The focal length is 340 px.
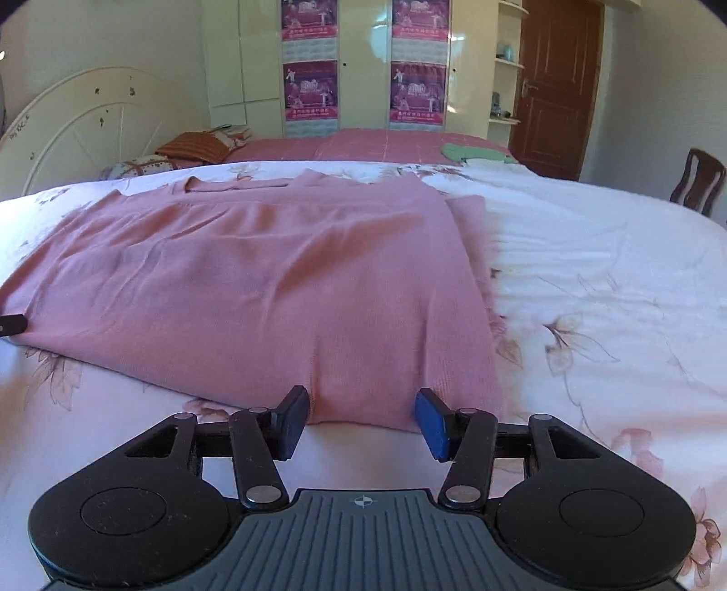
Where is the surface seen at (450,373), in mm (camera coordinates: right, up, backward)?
(41, -28, -161)

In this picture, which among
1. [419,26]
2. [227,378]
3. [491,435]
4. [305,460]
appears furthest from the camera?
[419,26]

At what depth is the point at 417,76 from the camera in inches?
72.74

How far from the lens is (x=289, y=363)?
16.8 cm

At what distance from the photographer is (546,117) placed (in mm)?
2243

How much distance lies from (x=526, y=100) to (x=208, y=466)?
10.207 feet

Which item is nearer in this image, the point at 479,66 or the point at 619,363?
the point at 619,363

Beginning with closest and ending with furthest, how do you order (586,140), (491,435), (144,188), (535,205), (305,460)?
1. (491,435)
2. (305,460)
3. (535,205)
4. (144,188)
5. (586,140)

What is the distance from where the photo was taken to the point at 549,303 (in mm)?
214

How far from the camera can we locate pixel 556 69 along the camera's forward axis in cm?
193.3

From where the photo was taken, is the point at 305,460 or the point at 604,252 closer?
the point at 305,460

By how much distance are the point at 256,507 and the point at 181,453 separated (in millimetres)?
28

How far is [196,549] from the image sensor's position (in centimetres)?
4.1

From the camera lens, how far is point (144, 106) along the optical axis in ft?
4.034

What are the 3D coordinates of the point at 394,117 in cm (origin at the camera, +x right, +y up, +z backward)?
(19.9, 136.7, -205.4)

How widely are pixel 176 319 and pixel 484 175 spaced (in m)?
0.392

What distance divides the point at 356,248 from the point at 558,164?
10.455ft

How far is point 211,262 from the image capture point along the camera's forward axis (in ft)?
0.729

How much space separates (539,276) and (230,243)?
0.238 meters

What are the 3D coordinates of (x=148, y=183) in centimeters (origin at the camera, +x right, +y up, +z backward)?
(-32.7, 19.9, -40.8)

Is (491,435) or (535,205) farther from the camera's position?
(535,205)

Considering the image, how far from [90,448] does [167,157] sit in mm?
1529

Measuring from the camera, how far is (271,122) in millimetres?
2074
